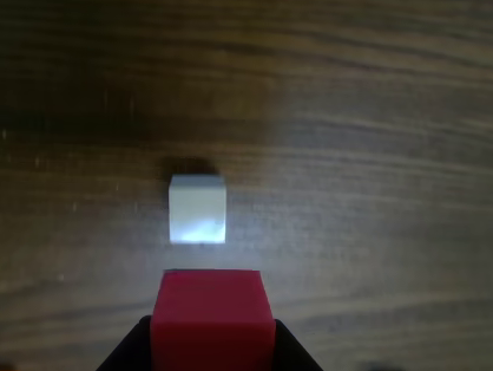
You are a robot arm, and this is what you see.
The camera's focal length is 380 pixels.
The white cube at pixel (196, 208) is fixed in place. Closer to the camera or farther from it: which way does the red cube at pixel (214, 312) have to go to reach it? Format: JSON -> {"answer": "farther"}
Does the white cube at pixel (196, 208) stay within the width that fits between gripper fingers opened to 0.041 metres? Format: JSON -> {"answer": true}
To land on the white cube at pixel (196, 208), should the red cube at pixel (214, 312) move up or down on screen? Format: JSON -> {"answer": "up"}
